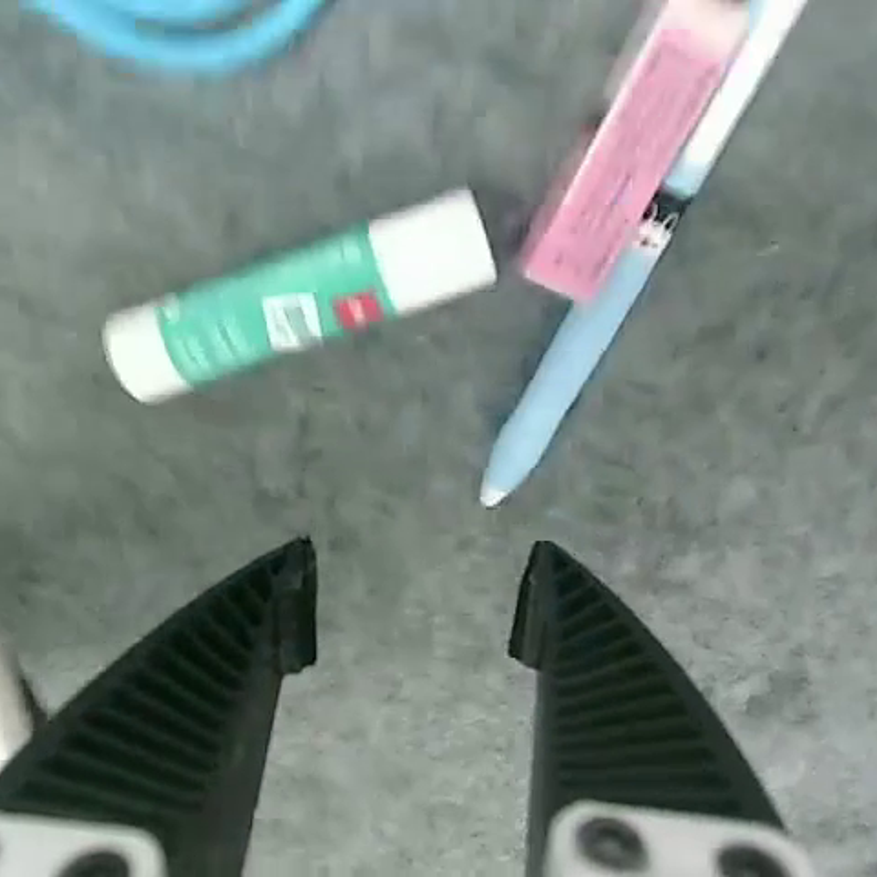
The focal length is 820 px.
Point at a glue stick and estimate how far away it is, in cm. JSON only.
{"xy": [412, 260], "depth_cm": 16.4}
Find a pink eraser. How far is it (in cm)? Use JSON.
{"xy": [585, 223], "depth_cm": 16.5}
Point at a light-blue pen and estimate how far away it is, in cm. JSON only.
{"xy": [591, 327], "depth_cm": 18.0}
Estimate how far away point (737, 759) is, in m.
0.086
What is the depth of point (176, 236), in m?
0.179
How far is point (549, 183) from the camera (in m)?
0.175
